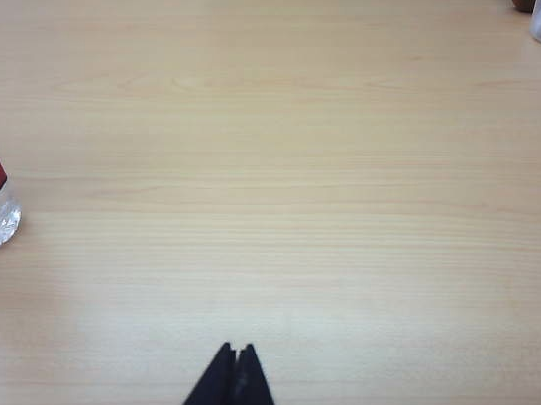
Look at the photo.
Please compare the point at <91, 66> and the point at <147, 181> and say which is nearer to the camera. the point at <147, 181>
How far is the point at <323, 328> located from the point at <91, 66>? 0.451 m
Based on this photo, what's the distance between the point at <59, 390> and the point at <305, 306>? 0.129 m
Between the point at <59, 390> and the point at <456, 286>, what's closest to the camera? the point at <59, 390>
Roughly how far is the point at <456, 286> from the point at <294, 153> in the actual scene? 0.171 m
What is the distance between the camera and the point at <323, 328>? 0.243 m
